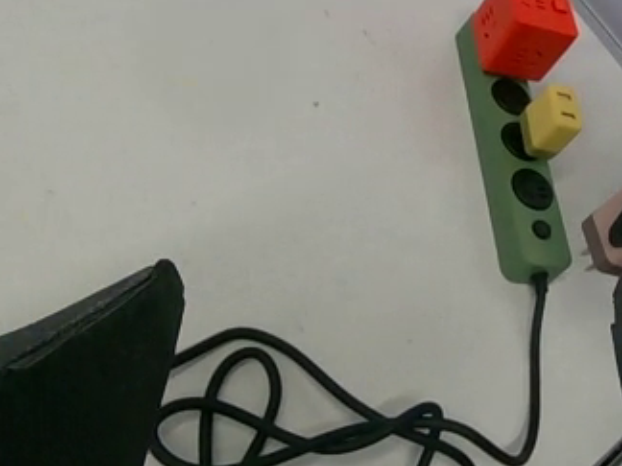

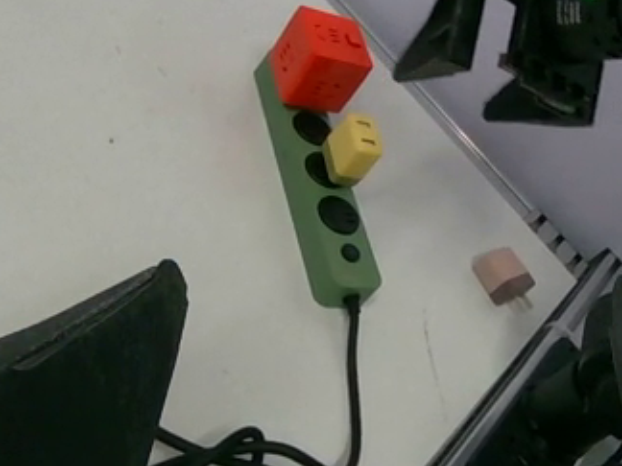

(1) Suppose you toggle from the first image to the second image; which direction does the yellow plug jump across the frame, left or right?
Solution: left
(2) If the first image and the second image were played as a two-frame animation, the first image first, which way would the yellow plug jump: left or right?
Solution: left
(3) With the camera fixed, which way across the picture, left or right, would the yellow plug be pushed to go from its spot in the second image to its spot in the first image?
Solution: right
